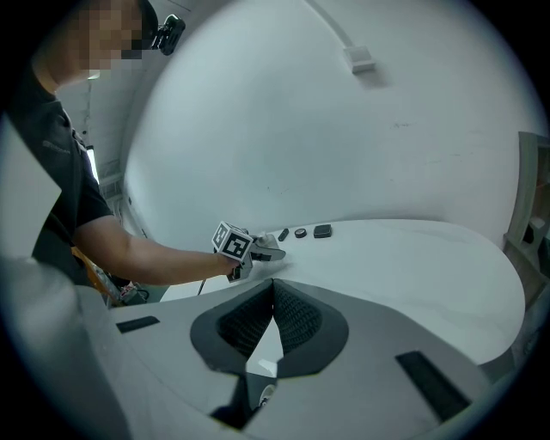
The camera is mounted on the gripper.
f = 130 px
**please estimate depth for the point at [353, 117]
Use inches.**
13.4

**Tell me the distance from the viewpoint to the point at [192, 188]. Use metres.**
0.804

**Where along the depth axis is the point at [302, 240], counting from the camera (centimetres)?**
50.6

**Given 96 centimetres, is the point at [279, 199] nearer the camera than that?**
Yes.

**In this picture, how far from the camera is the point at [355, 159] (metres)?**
0.402

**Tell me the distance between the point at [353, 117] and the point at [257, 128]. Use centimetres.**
37.5

